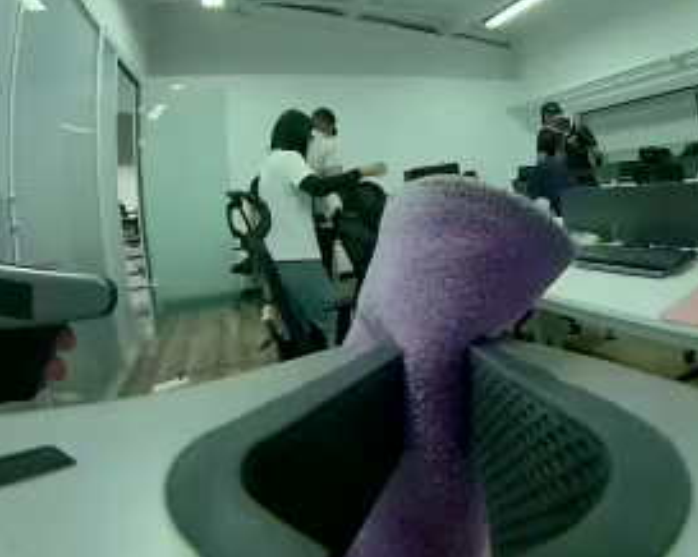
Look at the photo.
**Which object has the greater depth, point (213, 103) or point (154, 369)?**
point (213, 103)

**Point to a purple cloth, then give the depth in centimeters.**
(458, 267), 10cm

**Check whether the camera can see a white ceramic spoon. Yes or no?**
no

